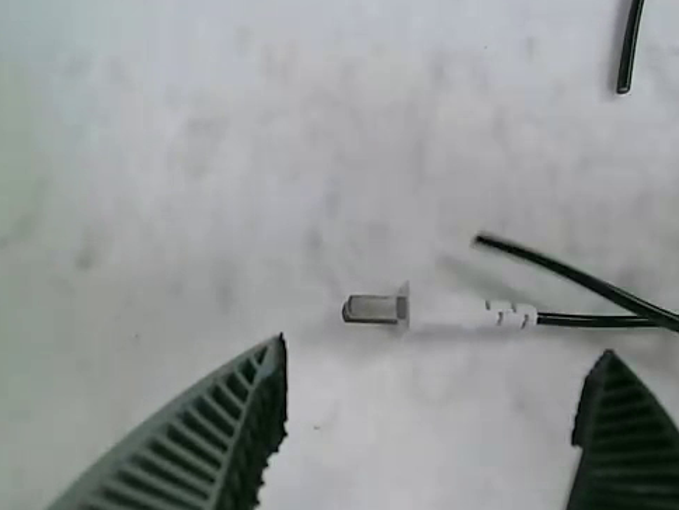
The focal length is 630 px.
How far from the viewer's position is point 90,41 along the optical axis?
0.658 feet

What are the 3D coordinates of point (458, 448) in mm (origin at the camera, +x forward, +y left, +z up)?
(179, -33, -54)

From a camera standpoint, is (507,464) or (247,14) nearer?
(507,464)

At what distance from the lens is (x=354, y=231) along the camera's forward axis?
0.621ft

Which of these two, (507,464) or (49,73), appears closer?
(507,464)

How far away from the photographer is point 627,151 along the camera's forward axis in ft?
0.626

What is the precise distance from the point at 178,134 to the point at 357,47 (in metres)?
0.062

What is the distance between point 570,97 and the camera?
7.62 inches

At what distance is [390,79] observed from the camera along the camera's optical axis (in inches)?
7.72

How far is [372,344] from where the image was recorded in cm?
18.4

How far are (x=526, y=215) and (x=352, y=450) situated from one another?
0.277ft

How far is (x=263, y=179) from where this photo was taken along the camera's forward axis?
192mm

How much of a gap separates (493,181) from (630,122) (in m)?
0.045

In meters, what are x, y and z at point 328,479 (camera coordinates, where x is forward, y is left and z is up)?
(0.179, 0.003, -0.063)

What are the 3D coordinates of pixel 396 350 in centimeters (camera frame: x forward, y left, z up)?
(18.4, -1.6, -2.7)

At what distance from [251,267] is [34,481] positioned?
3.39 inches

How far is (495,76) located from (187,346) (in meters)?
0.124

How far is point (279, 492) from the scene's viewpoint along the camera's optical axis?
17.8 cm

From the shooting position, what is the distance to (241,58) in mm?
198

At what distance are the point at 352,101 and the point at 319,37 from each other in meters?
0.024
